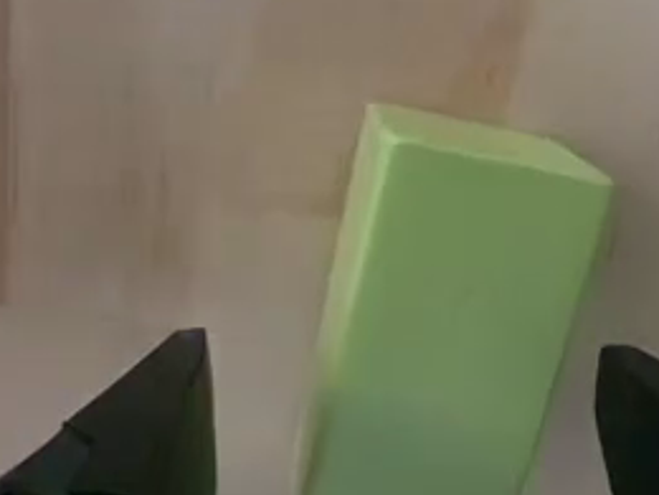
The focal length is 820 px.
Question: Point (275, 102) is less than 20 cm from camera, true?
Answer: yep

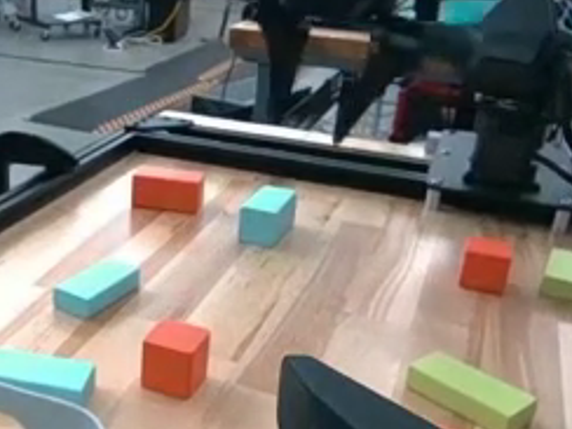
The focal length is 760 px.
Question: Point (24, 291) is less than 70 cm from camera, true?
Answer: yep

